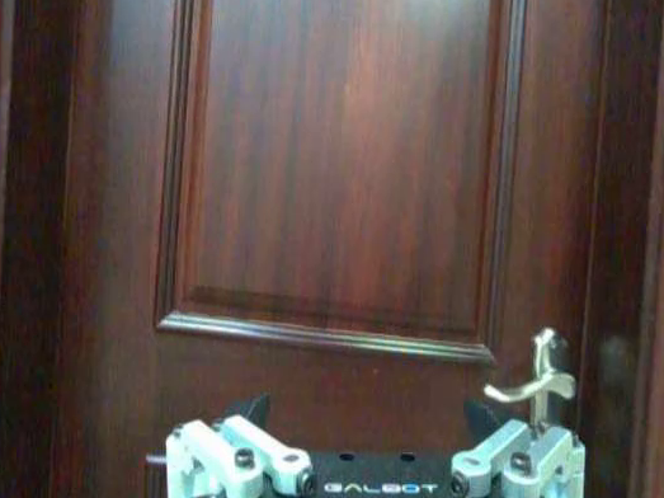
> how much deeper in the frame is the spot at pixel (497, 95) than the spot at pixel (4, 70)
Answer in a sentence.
In this image, the spot at pixel (497, 95) is behind the spot at pixel (4, 70) by roughly 113 millimetres.
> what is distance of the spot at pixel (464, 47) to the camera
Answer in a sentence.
The spot at pixel (464, 47) has a depth from the camera of 529 millimetres.
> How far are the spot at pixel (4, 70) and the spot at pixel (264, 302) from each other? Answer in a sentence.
A string stretched from the spot at pixel (4, 70) to the spot at pixel (264, 302) would measure 316 millimetres.
